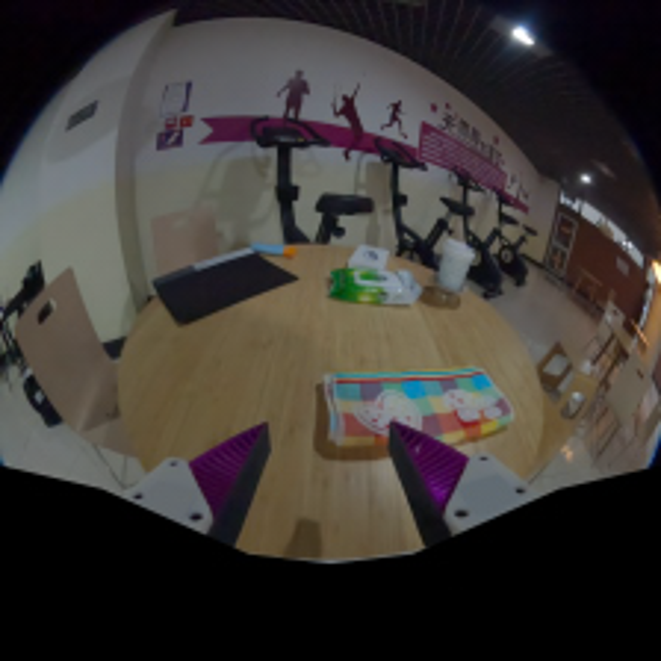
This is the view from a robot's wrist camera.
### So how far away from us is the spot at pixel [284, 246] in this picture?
About 0.801 meters.

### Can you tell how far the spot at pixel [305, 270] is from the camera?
About 0.710 meters.

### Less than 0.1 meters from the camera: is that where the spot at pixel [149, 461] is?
No.

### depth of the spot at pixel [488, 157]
About 2.833 meters.

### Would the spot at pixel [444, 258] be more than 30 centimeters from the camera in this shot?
Yes.

